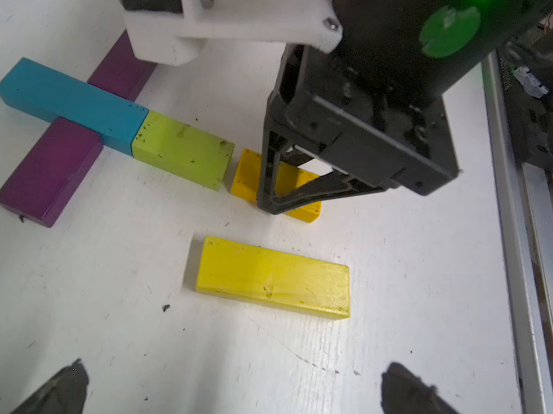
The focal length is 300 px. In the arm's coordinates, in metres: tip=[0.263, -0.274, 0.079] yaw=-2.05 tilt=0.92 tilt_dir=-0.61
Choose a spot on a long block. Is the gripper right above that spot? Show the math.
Long block: pixel (170, 145)
Spot straight below the gripper: (211, 371)
Offset right in the image ~ -0.031 m
Offset up in the image ~ 0.123 m
Image right, in the arm's axes = (cos(yaw), sin(yaw)) = (cos(-2.05), sin(-2.05)) = (-0.461, -0.887)
Image up, in the arm's axes = (-sin(yaw), cos(yaw)) = (0.887, -0.461)
Move = offset right * image right + offset up * image up = -0.031 * (-0.461, -0.887) + 0.123 * (0.887, -0.461) = (0.123, -0.029) m
Target = tip + move = (0.263, -0.274) + (0.123, -0.029) = (0.386, -0.303) m
Distance to move = sqrt(0.123**2 + (-0.029)**2) = 0.126 m
Lined up (within 0.02 m)? 0.126 >= 0.02, so no
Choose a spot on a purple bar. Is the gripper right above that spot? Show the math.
Purple bar: pixel (122, 74)
Spot straight below the gripper: (211, 371)
Offset right in the image ~ -0.068 m
Offset up in the image ~ 0.175 m
Image right, in the arm's axes = (cos(yaw), sin(yaw)) = (cos(-2.05), sin(-2.05)) = (-0.461, -0.887)
Image up, in the arm's axes = (-sin(yaw), cos(yaw)) = (0.887, -0.461)
Move = offset right * image right + offset up * image up = -0.068 * (-0.461, -0.887) + 0.175 * (0.887, -0.461) = (0.187, -0.020) m
Target = tip + move = (0.263, -0.274) + (0.187, -0.020) = (0.450, -0.294) m
Distance to move = sqrt(0.187**2 + (-0.020)**2) = 0.188 m
Lined up (within 0.02 m)? 0.188 >= 0.02, so no
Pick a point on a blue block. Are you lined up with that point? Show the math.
Blue block: pixel (35, 89)
Spot straight below the gripper: (211, 371)
Offset right in the image ~ -0.119 m
Offset up in the image ~ 0.152 m
Image right, in the arm's axes = (cos(yaw), sin(yaw)) = (cos(-2.05), sin(-2.05)) = (-0.461, -0.887)
Image up, in the arm's axes = (-sin(yaw), cos(yaw)) = (0.887, -0.461)
Move = offset right * image right + offset up * image up = -0.119 * (-0.461, -0.887) + 0.152 * (0.887, -0.461) = (0.190, 0.035) m
Target = tip + move = (0.263, -0.274) + (0.190, 0.035) = (0.453, -0.239) m
Distance to move = sqrt(0.190**2 + 0.035**2) = 0.193 m
Lined up (within 0.02 m)? 0.193 >= 0.02, so no
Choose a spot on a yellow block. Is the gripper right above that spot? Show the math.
Yellow block: pixel (245, 273)
Spot straight below the gripper: (211, 371)
Offset right in the image ~ 0.017 m
Offset up in the image ~ 0.047 m
Image right, in the arm's axes = (cos(yaw), sin(yaw)) = (cos(-2.05), sin(-2.05)) = (-0.461, -0.887)
Image up, in the arm's axes = (-sin(yaw), cos(yaw)) = (0.887, -0.461)
Move = offset right * image right + offset up * image up = 0.017 * (-0.461, -0.887) + 0.047 * (0.887, -0.461) = (0.034, -0.037) m
Target = tip + move = (0.263, -0.274) + (0.034, -0.037) = (0.297, -0.311) m
Distance to move = sqrt(0.034**2 + (-0.037)**2) = 0.050 m
Lined up (within 0.02 m)? 0.050 >= 0.02, so no
